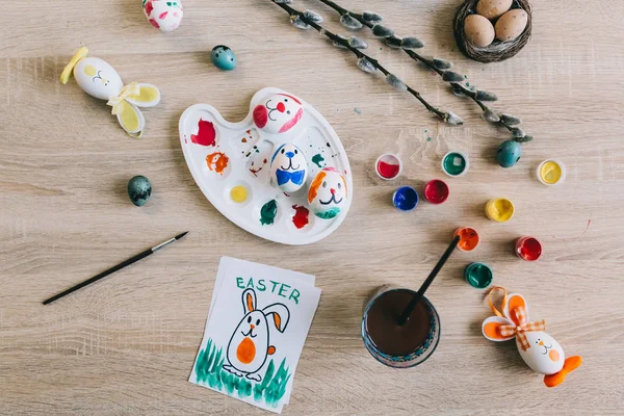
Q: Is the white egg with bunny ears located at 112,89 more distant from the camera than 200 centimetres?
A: No
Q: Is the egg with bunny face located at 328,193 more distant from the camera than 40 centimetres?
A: Yes
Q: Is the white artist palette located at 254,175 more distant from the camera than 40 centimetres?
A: Yes
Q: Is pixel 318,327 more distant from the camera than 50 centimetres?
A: Yes
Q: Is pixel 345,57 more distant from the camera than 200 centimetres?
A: No
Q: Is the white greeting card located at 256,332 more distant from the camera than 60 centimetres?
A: Yes
